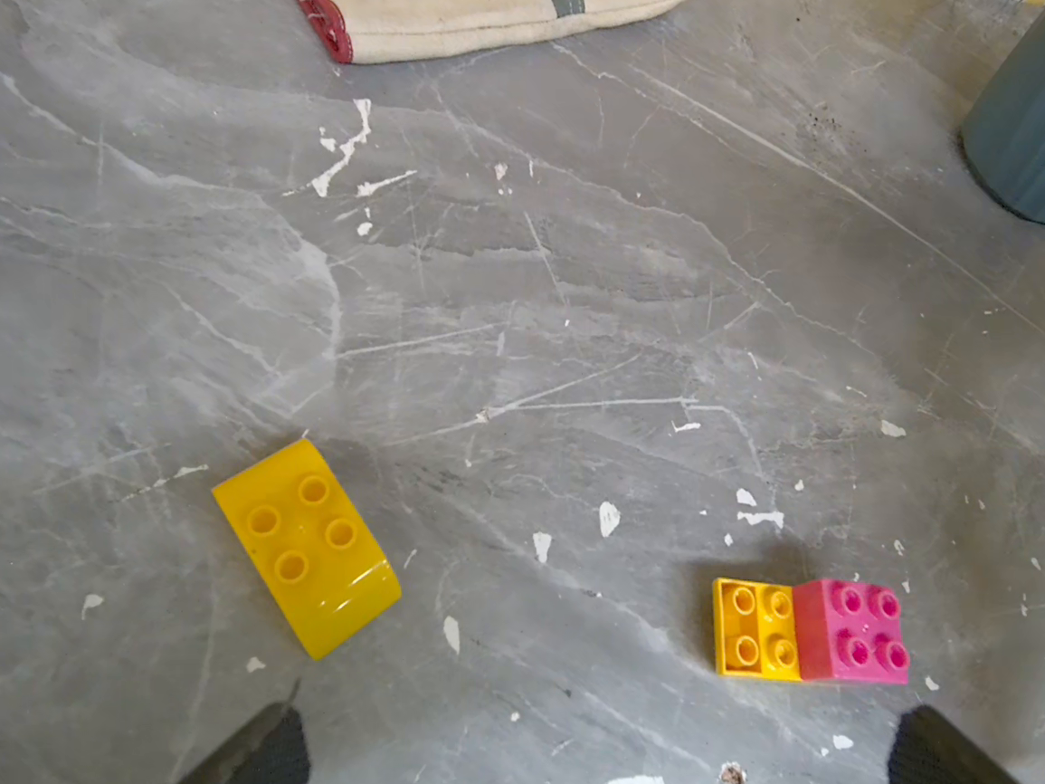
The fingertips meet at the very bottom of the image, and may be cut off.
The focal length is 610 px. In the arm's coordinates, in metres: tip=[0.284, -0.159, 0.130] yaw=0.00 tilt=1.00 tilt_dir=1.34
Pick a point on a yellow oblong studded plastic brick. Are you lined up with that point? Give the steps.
Yellow oblong studded plastic brick: pixel (286, 505)
Spot straight below the gripper: (465, 742)
Error right in the image ≈ -0.066 m
Error up in the image ≈ 0.063 m
Image right, in the arm's axes = (cos(yaw), sin(yaw)) = (cos(0.00), sin(0.00)) = (1.000, 0.000)
Image up, in the arm's axes = (-sin(yaw), cos(yaw)) = (0.000, 1.000)
Move = error right × image right + error up × image up = -0.066 × (1.000, 0.000) + 0.063 × (0.000, 1.000) = (-0.066, 0.063) m
New position = tip + move = (0.284, -0.159) + (-0.066, 0.063) = (0.218, -0.096) m
Length of the move = √((-0.066)² + 0.063²) = 0.091 m
Lined up (within 0.02 m)? 0.091 ≥ 0.02, so no
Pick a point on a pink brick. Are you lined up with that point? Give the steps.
Pink brick: pixel (847, 614)
Spot straight below the gripper: (465, 742)
Error right in the image ≈ 0.123 m
Error up in the image ≈ 0.037 m
Image right, in the arm's axes = (cos(yaw), sin(yaw)) = (cos(0.00), sin(0.00)) = (1.000, 0.000)
Image up, in the arm's axes = (-sin(yaw), cos(yaw)) = (0.000, 1.000)
Move = error right × image right + error up × image up = 0.123 × (1.000, 0.000) + 0.037 × (0.000, 1.000) = (0.123, 0.037) m
New position = tip + move = (0.284, -0.159) + (0.123, 0.037) = (0.407, -0.122) m
Length of the move = √(0.123² + 0.037²) = 0.128 m
Lined up (within 0.02 m)? 0.128 ≥ 0.02, so no
